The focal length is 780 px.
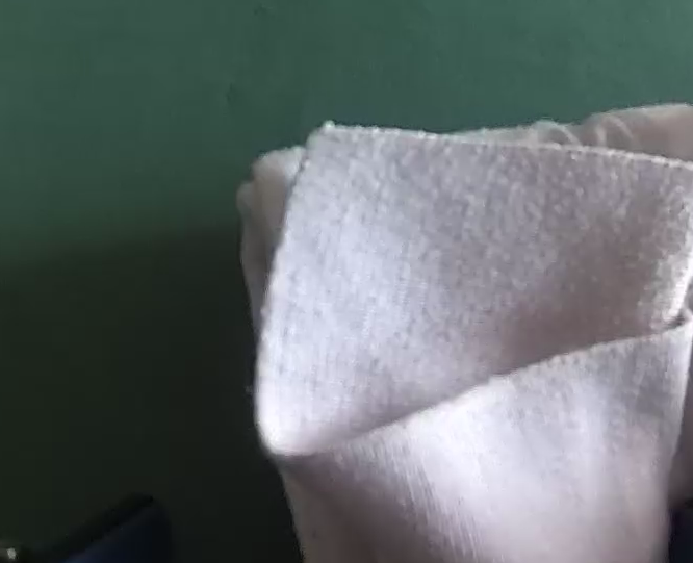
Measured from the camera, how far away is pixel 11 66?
22.3 cm

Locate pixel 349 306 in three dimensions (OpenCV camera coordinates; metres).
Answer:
(0.000, 0.004, 0.127)

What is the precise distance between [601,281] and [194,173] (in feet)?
0.40

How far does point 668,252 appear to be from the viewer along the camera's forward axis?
0.12 metres

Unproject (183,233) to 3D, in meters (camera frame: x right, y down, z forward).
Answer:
(-0.042, -0.012, 0.196)

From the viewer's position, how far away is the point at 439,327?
0.414 ft

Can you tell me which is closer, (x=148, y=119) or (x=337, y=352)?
(x=337, y=352)

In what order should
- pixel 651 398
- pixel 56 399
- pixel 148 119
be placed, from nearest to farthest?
1. pixel 651 398
2. pixel 56 399
3. pixel 148 119

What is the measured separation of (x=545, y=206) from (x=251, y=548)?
92 mm

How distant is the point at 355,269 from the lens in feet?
0.42

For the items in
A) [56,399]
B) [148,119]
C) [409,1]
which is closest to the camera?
[56,399]

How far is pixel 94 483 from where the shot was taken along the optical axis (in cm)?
16.1

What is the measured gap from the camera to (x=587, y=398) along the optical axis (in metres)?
0.12

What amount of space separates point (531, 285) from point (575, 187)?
1.9 centimetres

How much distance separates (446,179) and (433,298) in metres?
0.02

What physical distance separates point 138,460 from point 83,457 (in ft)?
0.04

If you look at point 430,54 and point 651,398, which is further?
point 430,54

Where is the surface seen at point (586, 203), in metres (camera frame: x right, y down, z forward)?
(0.040, -0.013, 0.127)

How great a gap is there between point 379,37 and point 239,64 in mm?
46

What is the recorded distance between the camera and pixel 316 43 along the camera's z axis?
0.780 feet

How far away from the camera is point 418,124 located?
0.22 metres

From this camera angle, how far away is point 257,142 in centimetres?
21.4

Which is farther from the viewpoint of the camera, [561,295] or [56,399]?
[56,399]
